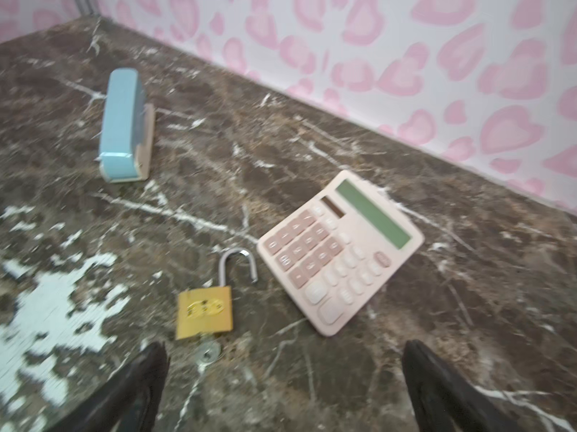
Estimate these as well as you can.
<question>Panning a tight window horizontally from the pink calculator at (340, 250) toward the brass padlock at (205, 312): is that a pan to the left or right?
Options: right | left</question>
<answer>left</answer>
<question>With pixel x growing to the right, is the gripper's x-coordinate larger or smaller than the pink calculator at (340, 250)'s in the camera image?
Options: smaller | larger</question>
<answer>smaller</answer>
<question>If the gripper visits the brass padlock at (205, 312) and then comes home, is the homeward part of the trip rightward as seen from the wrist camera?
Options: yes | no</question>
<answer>yes</answer>
